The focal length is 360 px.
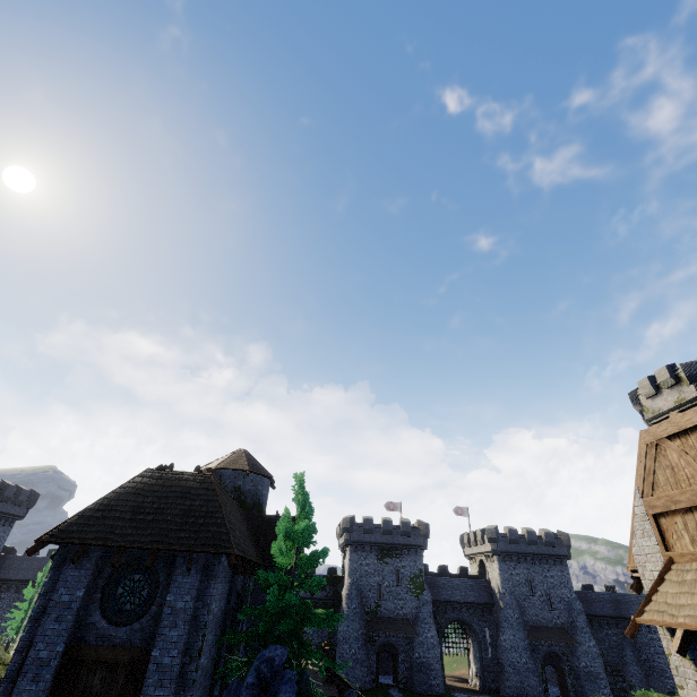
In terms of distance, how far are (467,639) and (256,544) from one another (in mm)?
42606

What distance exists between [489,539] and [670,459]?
4806 cm

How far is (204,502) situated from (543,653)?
5076cm

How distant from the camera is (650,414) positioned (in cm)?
3597

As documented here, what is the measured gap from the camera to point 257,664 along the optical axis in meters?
12.6

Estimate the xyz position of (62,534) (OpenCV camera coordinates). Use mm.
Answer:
(-10564, 6916, 13327)

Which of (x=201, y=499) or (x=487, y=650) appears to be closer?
(x=201, y=499)

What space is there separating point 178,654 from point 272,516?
49.3 feet

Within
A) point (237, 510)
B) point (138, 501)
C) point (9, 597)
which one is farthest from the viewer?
point (9, 597)

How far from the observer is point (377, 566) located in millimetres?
46916

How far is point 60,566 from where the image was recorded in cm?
1311

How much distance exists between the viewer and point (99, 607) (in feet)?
41.9

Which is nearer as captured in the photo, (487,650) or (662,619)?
(662,619)

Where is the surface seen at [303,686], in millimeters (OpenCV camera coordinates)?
(-1616, 12085, 13035)

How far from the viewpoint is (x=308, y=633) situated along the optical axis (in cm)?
4500

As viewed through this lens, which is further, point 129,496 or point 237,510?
point 237,510

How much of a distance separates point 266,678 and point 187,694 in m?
2.50

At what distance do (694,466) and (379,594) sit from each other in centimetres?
4615

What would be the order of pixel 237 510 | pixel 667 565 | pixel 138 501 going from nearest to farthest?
pixel 667 565 → pixel 138 501 → pixel 237 510

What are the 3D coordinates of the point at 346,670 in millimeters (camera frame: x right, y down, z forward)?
(-258, 35704, 40431)

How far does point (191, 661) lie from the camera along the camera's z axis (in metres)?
12.2

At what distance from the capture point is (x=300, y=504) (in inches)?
706

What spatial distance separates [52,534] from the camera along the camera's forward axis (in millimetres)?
13300
